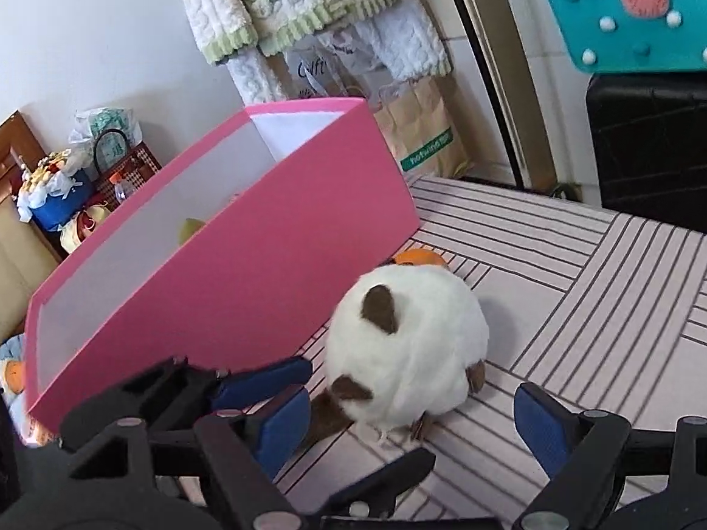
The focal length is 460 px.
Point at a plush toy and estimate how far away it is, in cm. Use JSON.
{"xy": [408, 335], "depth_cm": 19.1}
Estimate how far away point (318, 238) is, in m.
0.29
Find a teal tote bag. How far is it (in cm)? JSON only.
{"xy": [630, 11], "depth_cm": 56.5}
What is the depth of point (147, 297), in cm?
21.6
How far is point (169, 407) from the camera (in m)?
0.18
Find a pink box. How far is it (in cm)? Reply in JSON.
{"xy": [300, 192], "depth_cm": 26.6}
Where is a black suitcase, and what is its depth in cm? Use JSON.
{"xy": [681, 145], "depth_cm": 66.4}
